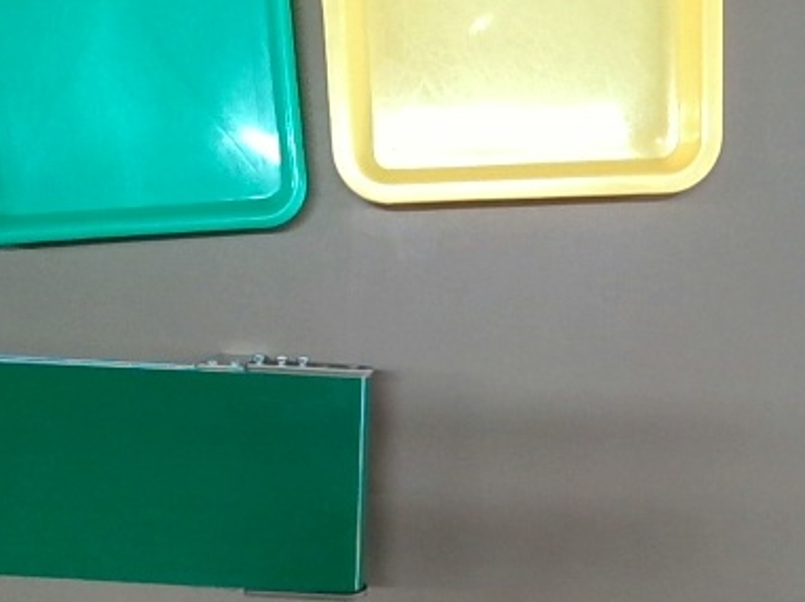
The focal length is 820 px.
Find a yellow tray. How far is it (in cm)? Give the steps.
Location: (525, 26)
Edge pixels: (326, 40), (721, 40)
Span in the image = 721 - 326 = 395 px
Actual span: about 26.5 cm
Depth = focal length * actual span / span in the image = 820 * 26.5 / 395 = 55.0 cm
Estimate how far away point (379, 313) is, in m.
0.596
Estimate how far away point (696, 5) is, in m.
0.549
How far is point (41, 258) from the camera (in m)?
0.588
